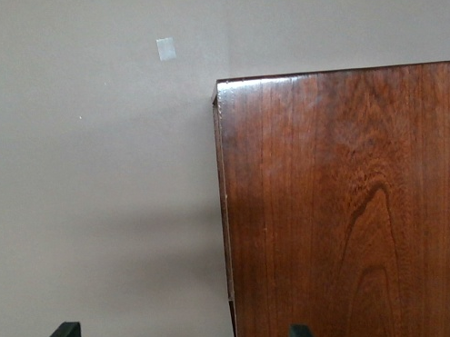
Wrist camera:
The box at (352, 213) - right of the hand or not? (yes/no)
Yes
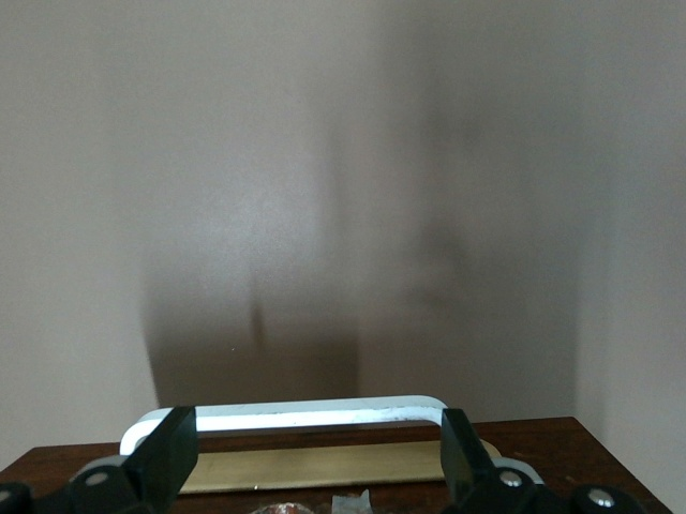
The white handle at (284, 413) - right of the hand or not? (yes/no)
No
